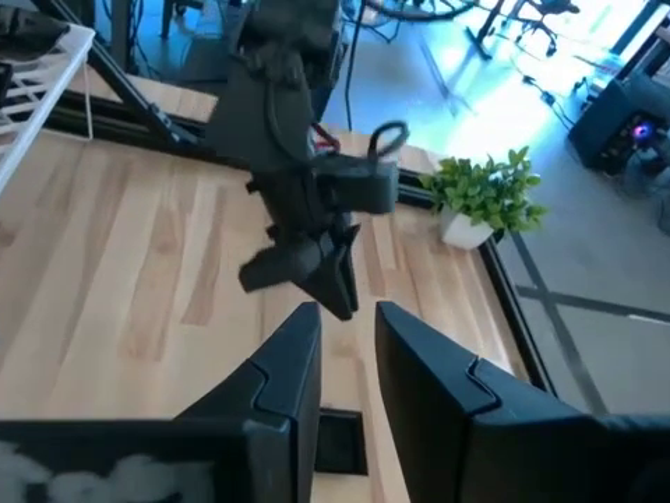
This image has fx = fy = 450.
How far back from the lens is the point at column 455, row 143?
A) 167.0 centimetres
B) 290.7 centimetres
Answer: B
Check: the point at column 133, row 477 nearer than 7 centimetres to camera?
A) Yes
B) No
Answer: A
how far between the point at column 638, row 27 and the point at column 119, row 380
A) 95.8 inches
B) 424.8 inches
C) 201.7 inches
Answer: C
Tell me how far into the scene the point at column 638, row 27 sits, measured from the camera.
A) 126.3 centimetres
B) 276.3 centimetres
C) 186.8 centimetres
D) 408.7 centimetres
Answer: D
